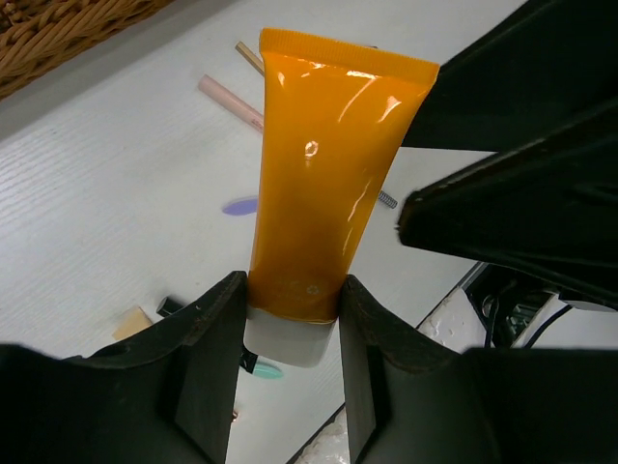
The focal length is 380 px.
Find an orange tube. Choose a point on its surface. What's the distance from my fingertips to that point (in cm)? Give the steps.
Where the fingertips would meet: pixel (291, 281), depth ≈ 14.9 cm
Orange tube: pixel (342, 105), depth ≈ 9.6 cm
Forward = object depth - fingertip depth = 9.6 - 14.9 = -5.3 cm
Right of the fingertips ≈ 1.5 cm
Down from the fingertips ≈ -5.0 cm
Total distance = √(forward² + right² + down²) = √((-5.3)² + 1.5² + (-5.0)²) = 7.4 cm
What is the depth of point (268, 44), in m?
0.093
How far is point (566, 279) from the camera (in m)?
0.086
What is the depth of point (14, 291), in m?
0.266
